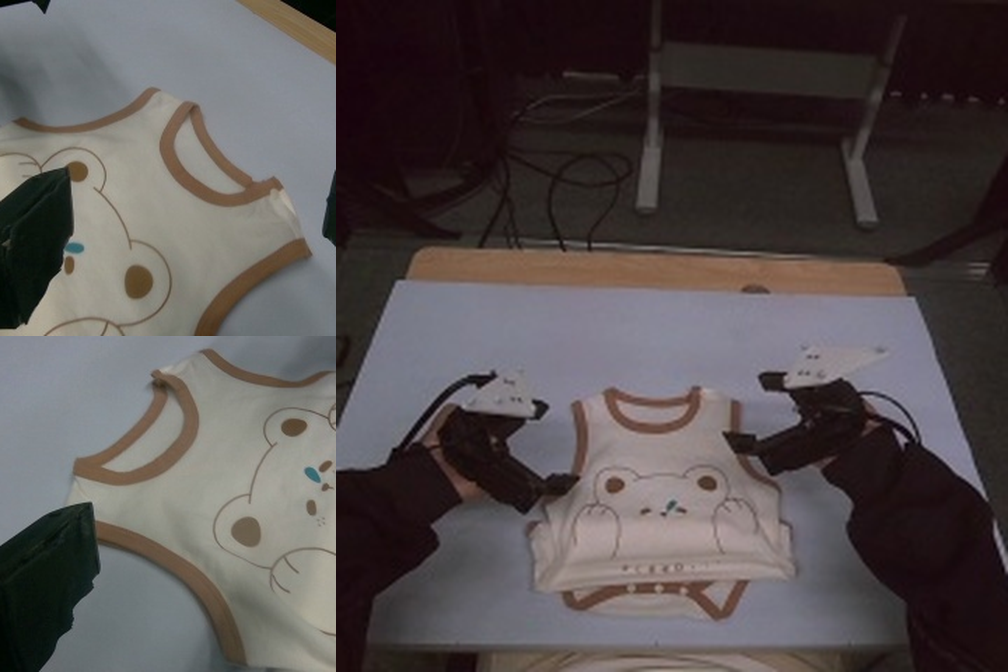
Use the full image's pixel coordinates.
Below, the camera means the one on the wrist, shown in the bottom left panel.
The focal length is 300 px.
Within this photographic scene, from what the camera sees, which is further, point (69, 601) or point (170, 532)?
point (170, 532)

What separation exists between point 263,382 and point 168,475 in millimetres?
137

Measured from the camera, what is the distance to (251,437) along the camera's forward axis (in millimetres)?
245

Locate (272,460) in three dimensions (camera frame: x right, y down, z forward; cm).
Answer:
(8.3, -3.5, 23.2)

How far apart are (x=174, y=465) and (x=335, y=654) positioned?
0.165m

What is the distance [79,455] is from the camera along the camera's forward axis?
0.250 meters

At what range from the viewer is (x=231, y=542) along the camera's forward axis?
200mm

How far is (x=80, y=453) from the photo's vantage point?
25.2cm

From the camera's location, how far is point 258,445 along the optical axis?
24.0 cm

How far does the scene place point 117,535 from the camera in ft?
0.687

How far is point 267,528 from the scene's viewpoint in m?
0.203

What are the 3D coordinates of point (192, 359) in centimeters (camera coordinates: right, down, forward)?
(2.5, -14.5, 30.1)

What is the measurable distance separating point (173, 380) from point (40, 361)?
0.437ft

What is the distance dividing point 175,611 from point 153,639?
2.0cm

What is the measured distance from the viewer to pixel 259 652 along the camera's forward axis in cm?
16.3

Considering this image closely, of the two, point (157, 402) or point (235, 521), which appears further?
point (157, 402)

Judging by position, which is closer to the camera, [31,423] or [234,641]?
[234,641]
